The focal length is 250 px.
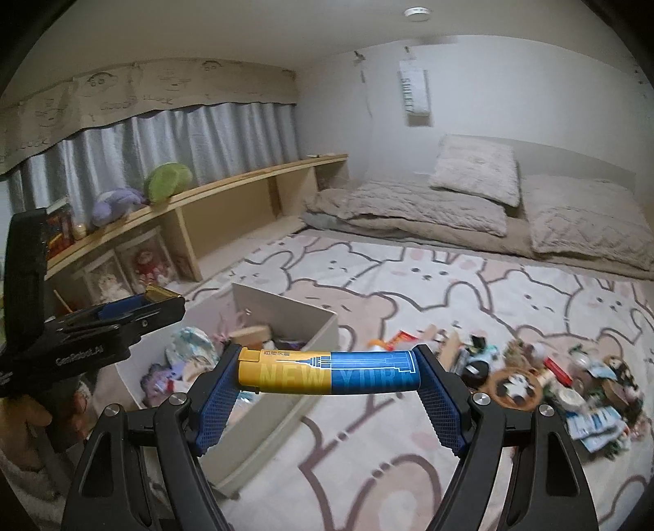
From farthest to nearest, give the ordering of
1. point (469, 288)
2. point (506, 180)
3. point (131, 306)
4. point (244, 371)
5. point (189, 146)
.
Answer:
point (189, 146), point (506, 180), point (469, 288), point (131, 306), point (244, 371)

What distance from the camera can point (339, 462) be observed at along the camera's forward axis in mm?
271

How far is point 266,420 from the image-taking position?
270 mm

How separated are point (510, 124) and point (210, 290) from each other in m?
1.430

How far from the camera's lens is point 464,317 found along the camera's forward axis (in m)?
0.498

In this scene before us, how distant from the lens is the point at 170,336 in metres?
0.394

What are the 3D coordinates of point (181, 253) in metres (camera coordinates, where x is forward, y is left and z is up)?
(0.692, 0.462, 0.089)

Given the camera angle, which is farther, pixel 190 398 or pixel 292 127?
pixel 292 127

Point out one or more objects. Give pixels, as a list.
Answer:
- wooden shelf (229, 192)

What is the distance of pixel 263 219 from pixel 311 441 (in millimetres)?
1121

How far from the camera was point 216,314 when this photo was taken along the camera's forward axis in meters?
0.486

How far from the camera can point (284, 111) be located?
1.249 meters

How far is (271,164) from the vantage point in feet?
4.113

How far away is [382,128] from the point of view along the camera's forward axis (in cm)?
115.2

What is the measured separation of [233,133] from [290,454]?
50.55 inches

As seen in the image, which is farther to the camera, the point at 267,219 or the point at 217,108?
the point at 267,219

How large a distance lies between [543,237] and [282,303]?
862mm

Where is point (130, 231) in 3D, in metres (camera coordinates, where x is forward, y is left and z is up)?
(0.566, 0.590, 0.147)
